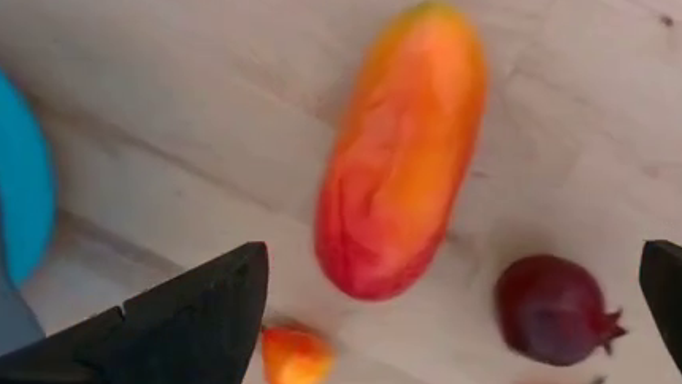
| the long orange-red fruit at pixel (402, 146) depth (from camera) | 17 cm |
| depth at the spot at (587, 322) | 20 cm |
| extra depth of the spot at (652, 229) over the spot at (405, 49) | 5 cm |
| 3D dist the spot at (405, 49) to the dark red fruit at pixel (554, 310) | 12 cm |
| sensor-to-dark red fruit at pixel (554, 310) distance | 20 cm |
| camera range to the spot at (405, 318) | 25 cm |
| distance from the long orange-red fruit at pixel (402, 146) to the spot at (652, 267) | 9 cm |
